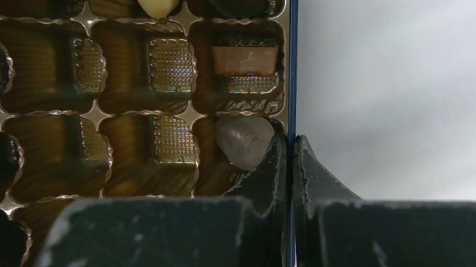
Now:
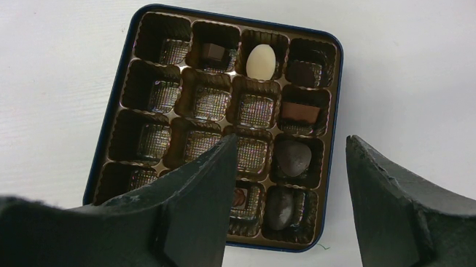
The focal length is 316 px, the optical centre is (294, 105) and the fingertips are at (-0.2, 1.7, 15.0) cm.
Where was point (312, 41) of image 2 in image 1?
out of view
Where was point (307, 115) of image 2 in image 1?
[258, 65]
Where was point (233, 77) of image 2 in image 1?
[90, 26]
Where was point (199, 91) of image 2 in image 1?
[76, 46]
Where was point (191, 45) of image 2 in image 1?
out of view
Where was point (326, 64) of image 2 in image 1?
out of view
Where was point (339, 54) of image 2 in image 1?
out of view
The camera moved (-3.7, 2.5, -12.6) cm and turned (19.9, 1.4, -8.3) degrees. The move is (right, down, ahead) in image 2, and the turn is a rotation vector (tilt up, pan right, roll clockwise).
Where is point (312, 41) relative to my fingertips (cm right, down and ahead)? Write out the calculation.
Same point in image 1: out of view, so can't triangulate
Estimated depth ≈ 27.6 cm
Right of the camera = (x - centre x) × depth / focal length = (312 - 294) × 27.6 / 316 = 1.6 cm
Down from the camera = (y - centre y) × depth / focal length = (41 - 105) × 27.6 / 316 = -5.6 cm
Offset = (right, down, depth) - fingertips = (1.6, -5.6, 27.6) - (-0.2, 1.7, 15.0) = (1.8, -7.3, 12.6) cm
Is that point where the fingertips would close? no
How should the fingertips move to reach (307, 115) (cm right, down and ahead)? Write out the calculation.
Same point in image 1: (258, 65)
Lens distortion: small
Corrected for the turn = (258, 65) rotated by (-19.9, -1.4, 8.3) degrees = (248, 170)
Parallax in x = 248 - 307 = -59 px
Pixels from centre = 248 - 294 = -46 px
Depth = (focal length × move right - pixels from centre × move ahead) / parallax = (316 × (-3.7) - (-46) × (-12.6)) / (-59) = (-1169.2 - 579.6) / (-59) = -1748.8 / (-59) = 29.6 cm
Right of the camera = (x - centre x) × depth / focal length = (307 - 294) × 29.6 / 316 = 1.2 cm
Down from the camera = (y - centre y) × depth / focal length = (115 - 105) × 29.6 / 316 = 0.9 cm
Offset = (right, down, depth) - fingertips = (1.2, 0.9, 29.6) - (-0.2, 1.7, 15.0) = (1.4, -0.8, 14.6) cm
Is that point where the fingertips would close? no
